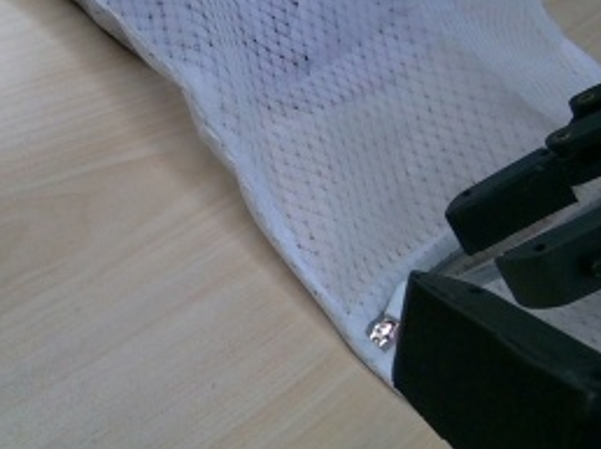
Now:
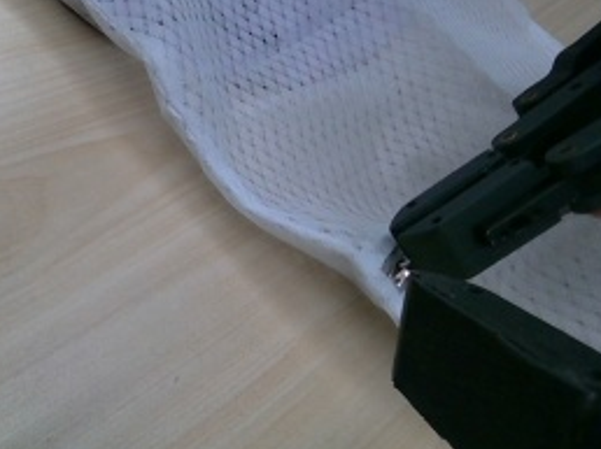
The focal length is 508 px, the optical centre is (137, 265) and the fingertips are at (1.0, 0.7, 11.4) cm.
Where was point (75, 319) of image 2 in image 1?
[118, 328]
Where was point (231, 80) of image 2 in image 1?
[263, 102]
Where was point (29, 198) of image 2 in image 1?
[73, 214]
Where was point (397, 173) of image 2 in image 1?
[429, 188]
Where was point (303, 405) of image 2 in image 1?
[337, 413]
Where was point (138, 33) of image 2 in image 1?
[177, 60]
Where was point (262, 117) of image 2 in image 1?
[294, 136]
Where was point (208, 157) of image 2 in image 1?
[246, 174]
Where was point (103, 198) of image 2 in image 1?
[143, 214]
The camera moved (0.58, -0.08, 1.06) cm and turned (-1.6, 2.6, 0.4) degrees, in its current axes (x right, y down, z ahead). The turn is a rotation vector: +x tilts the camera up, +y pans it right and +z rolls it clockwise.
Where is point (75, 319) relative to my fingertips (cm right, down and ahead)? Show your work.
Same point in image 1: (118, 328)
Lens distortion: small
Without the rotation = (118, 328) rotated by (1.6, -2.6, -0.4) degrees = (95, 314)
Parallax in x = 95 - 75 = 20 px
Pixels from centre = 95 - 137 = -42 px
Depth = (focal length × move right - pixels from centre × move ahead) / parallax = (508 × 0.58 - (-42) × 1.06) / 20 = (294.64 - (-44.52)) / 20 = 339.16 / 20 = 17.0 cm
Right of the camera = (x - centre x) × depth / focal length = (75 - 137) × 17.0 / 508 = -2.1 cm
Down from the camera = (y - centre y) × depth / focal length = (319 - 265) × 17.0 / 508 = 1.8 cm
Offset = (right, down, depth) - fingertips = (-2.1, 1.8, 17.0) - (1.0, 0.7, 11.4) = (-3.1, 1.1, 5.6) cm
If I closed now, would that point be between the fingertips? no
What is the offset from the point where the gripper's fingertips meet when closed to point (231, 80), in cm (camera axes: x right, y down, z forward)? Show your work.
Same point in image 1: (263, 102)
Lens distortion: small
Without the rotation = (263, 102) rotated by (1.6, -2.6, -0.4) degrees = (239, 87)
Parallax in x = 239 - 231 = 8 px, too small to triangulate
Depth ≈ 23.7 cm
Right of the camera = (x - centre x) × depth / focal length = (231 - 137) × 23.7 / 508 = 4.4 cm
Down from the camera = (y - centre y) × depth / focal length = (80 - 265) × 23.7 / 508 = -8.6 cm
Offset = (right, down, depth) - fingertips = (4.4, -8.6, 23.7) - (1.0, 0.7, 11.4) = (3.4, -9.3, 12.3) cm
If I closed now, would that point be between the fingertips? no
